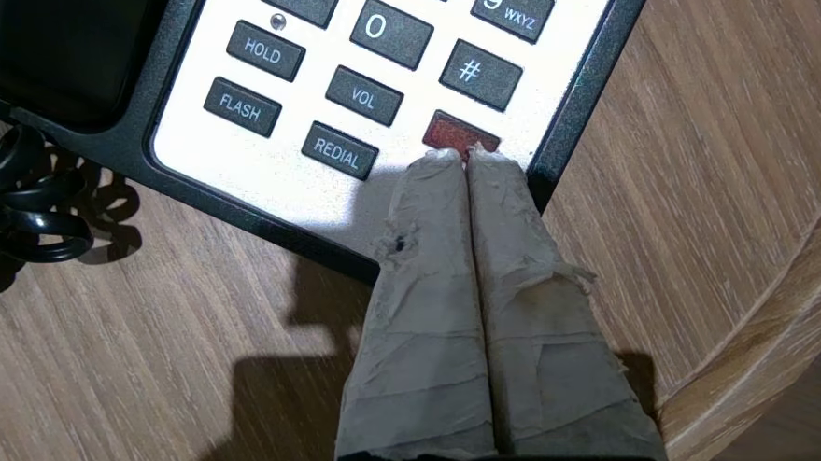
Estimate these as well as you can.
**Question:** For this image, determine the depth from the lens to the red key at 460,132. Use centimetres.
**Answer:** 12.7 cm.

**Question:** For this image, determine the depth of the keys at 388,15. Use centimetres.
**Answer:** 12.2 cm.

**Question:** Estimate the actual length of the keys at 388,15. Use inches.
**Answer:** 0.6 in.

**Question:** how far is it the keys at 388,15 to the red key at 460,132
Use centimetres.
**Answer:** 2.8 cm.

